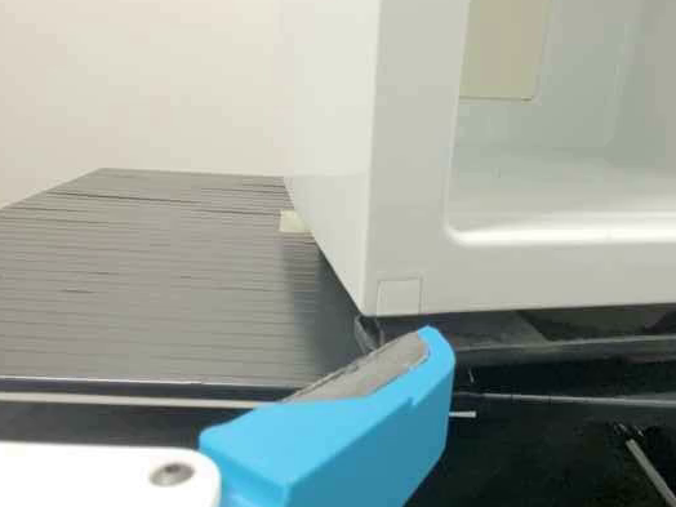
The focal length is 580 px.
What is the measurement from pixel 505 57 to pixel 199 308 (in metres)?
0.329

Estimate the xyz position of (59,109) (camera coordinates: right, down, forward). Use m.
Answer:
(-0.402, -0.209, 0.865)

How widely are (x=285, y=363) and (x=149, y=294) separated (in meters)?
0.143

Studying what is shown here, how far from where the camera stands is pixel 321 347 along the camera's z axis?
0.339m

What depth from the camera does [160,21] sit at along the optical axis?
32.61 inches

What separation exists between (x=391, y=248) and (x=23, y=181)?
32.10 inches

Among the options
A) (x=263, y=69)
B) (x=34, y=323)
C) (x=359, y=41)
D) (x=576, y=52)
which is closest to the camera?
(x=359, y=41)

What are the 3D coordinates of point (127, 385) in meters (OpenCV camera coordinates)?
(-0.106, 0.066, 0.295)

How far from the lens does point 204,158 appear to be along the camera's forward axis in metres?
0.887

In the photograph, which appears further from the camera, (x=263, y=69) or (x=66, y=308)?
(x=263, y=69)

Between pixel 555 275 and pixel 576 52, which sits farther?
pixel 576 52

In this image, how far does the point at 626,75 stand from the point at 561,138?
0.074 m

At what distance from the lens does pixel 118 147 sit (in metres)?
0.883

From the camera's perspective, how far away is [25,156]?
887mm

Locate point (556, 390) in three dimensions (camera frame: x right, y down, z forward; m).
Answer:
(0.112, 0.070, 0.293)

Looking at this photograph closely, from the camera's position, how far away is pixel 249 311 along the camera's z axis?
0.389 metres

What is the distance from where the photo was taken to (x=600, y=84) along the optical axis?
52.3 centimetres

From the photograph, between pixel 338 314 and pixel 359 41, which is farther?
pixel 338 314

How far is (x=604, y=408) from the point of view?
11.26 inches

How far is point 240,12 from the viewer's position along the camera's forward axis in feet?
2.702

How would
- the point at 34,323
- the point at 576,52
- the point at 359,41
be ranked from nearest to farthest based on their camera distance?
the point at 359,41, the point at 34,323, the point at 576,52

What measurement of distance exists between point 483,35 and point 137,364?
37.6 centimetres

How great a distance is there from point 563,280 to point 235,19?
68.8cm
